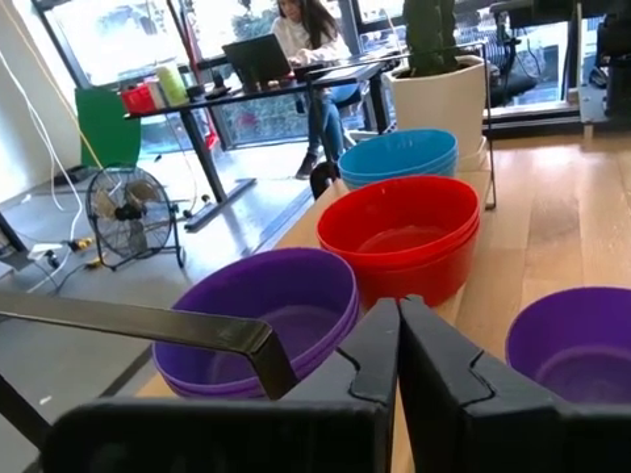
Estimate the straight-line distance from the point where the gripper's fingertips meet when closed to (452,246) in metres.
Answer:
0.177

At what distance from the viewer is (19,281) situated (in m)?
2.708

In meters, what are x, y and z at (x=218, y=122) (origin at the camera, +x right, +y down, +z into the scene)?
(-0.886, -1.055, 4.062)

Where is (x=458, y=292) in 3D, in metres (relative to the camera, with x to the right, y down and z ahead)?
(0.108, 0.042, 0.313)

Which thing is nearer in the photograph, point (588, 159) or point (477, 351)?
point (477, 351)

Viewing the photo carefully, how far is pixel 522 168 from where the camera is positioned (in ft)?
1.843

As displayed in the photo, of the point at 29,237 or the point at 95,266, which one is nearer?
the point at 95,266

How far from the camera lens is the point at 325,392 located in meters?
0.059

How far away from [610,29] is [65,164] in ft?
15.761

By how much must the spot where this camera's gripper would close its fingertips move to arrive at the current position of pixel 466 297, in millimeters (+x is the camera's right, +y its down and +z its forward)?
(115, 35, 264)

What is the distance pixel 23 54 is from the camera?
4.003 meters

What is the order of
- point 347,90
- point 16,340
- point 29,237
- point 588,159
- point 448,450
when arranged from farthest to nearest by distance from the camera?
point 29,237
point 347,90
point 16,340
point 588,159
point 448,450

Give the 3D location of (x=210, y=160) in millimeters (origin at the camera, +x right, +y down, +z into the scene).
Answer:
(-755, -552, 3202)

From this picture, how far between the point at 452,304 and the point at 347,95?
2877 millimetres

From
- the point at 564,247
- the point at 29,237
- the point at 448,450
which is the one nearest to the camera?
the point at 448,450

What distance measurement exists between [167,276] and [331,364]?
8.296 ft

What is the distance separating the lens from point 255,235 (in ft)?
8.620

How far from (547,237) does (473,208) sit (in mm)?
167

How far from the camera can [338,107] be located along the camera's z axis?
303.0 centimetres

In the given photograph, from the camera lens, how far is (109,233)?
267.8 cm

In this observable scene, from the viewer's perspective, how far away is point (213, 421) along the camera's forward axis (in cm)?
3.5

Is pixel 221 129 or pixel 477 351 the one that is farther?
pixel 221 129

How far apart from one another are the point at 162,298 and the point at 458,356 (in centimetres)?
233.7

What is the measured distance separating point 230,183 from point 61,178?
1980mm

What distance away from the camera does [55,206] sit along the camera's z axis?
398.0 centimetres

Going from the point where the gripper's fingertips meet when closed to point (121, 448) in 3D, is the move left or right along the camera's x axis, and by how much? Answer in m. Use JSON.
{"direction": "left", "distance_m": 0.037}

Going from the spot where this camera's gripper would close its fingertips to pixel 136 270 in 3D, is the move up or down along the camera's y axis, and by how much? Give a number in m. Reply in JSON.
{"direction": "down", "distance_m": 0.180}
